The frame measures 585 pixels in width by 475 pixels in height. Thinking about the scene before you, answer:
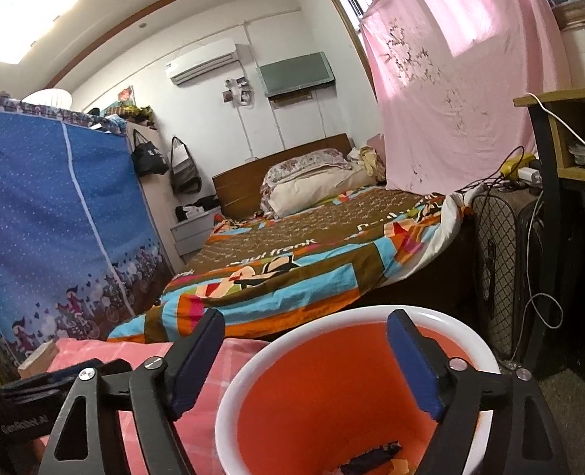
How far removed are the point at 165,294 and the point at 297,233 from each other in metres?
0.708

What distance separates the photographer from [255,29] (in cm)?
216.3

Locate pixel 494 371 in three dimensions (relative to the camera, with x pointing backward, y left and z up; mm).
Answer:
(-141, -172, -114)

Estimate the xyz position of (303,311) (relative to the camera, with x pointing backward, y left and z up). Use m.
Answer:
(-0.581, -0.025, -0.175)

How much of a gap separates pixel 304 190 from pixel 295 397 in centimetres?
175.9

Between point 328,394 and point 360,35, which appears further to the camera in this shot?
point 360,35

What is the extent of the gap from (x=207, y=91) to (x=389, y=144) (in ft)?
6.590

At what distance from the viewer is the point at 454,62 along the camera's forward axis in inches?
27.99

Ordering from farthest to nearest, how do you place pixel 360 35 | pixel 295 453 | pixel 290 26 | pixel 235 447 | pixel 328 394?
pixel 290 26
pixel 360 35
pixel 328 394
pixel 295 453
pixel 235 447

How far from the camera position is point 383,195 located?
1441 millimetres

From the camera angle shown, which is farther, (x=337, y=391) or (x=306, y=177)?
(x=306, y=177)

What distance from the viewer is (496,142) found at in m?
0.682

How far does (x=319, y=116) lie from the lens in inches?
95.83

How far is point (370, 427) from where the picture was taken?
1.119ft

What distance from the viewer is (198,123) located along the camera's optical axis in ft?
7.898

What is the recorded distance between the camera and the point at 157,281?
1.611m

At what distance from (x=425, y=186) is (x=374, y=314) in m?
1.153

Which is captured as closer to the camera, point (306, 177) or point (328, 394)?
point (328, 394)

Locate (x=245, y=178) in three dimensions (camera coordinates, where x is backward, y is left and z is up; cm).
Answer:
(-245.3, 46.4, 59.0)

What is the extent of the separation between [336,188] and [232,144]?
4.104ft

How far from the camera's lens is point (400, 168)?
4.795 ft

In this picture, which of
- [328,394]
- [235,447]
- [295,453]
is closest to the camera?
[235,447]

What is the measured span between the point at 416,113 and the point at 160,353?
1.487m
